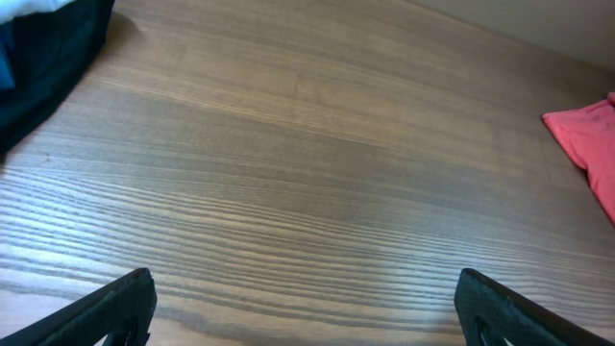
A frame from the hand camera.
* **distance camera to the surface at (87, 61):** 373 mm.
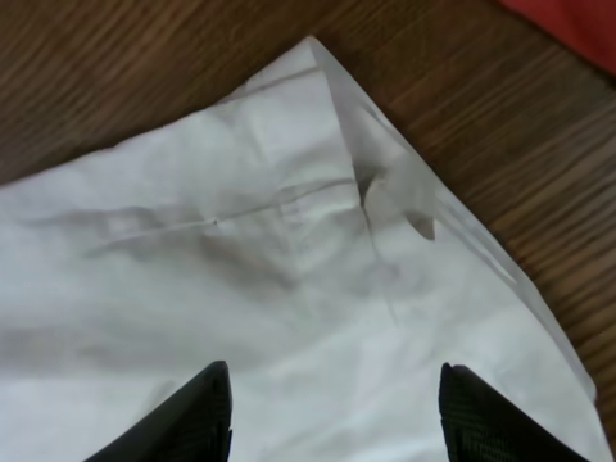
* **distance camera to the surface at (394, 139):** 138 mm.
